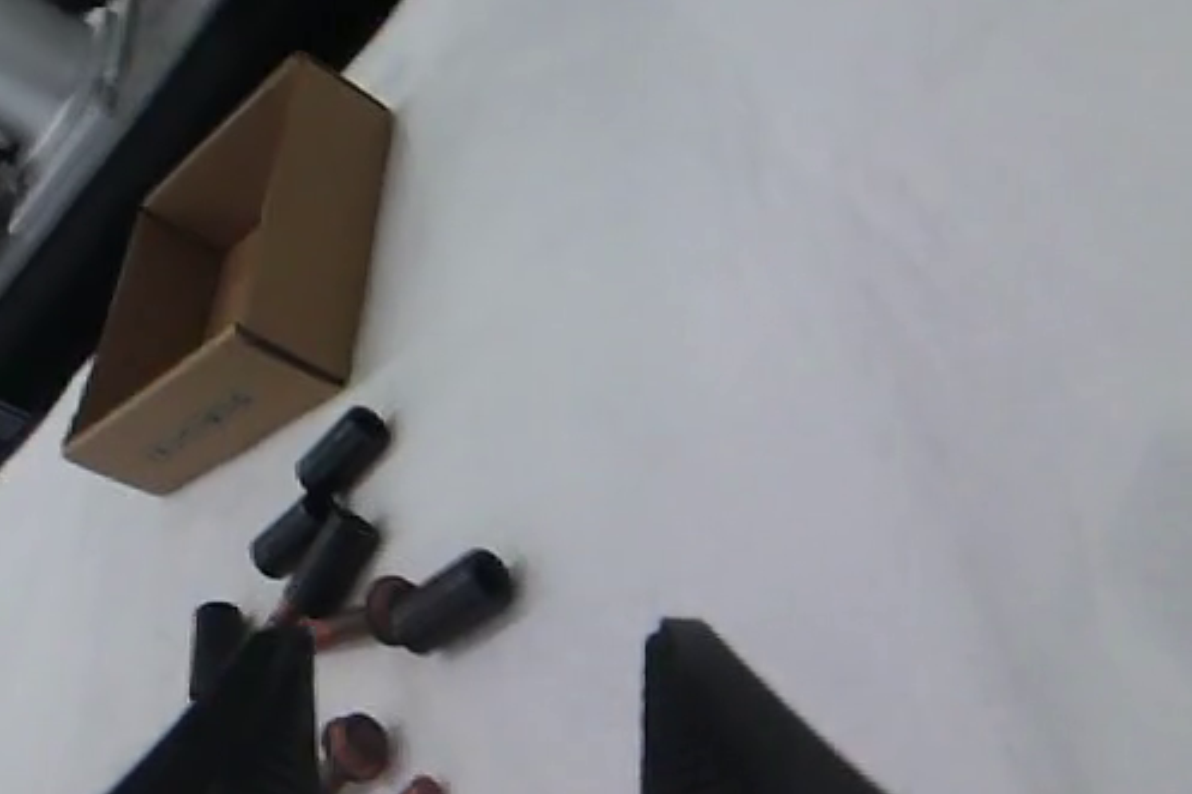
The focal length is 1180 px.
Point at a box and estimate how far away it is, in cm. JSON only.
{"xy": [277, 250], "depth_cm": 47.3}
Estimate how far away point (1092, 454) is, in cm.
22.6
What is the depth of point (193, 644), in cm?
44.8
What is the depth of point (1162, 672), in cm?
20.1
